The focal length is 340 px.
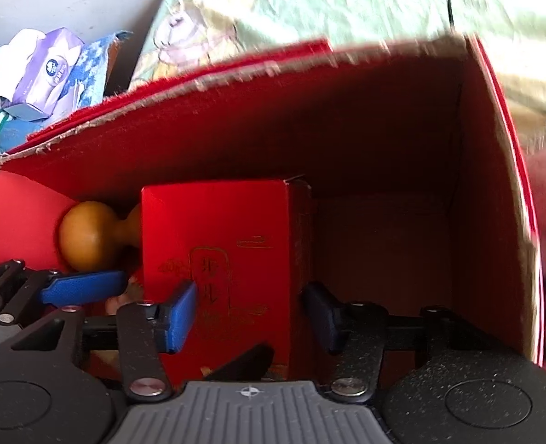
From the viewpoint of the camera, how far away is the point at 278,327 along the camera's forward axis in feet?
0.432

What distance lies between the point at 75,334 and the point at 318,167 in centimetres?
15.0

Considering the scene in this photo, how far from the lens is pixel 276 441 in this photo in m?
0.047

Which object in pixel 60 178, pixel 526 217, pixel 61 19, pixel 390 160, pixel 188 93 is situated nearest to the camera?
pixel 526 217

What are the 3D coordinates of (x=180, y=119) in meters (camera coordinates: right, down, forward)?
(-0.042, -0.047, 0.148)

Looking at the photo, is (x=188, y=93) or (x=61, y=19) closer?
(x=188, y=93)

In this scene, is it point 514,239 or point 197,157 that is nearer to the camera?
point 514,239

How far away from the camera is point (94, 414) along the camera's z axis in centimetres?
4.7

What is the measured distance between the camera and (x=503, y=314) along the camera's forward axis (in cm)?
7.9

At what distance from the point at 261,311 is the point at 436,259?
0.388ft

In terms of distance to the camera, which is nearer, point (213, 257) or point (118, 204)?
point (213, 257)

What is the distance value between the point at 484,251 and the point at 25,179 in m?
0.294

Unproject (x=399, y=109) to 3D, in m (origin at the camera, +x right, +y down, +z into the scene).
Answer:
(0.053, -0.046, 0.131)

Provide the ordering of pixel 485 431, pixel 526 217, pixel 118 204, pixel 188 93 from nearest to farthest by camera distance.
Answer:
pixel 485 431
pixel 526 217
pixel 188 93
pixel 118 204

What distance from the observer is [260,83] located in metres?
0.123

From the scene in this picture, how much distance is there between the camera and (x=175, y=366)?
144 millimetres

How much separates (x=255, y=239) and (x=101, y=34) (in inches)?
25.01

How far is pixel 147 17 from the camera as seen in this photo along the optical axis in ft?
1.663

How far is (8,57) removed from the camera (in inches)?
15.00

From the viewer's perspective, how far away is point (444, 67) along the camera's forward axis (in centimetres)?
10.1

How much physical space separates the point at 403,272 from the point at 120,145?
0.586 feet

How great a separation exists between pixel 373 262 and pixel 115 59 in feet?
1.581

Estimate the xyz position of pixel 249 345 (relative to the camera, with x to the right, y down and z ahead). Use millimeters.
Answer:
(-9, 51, 134)
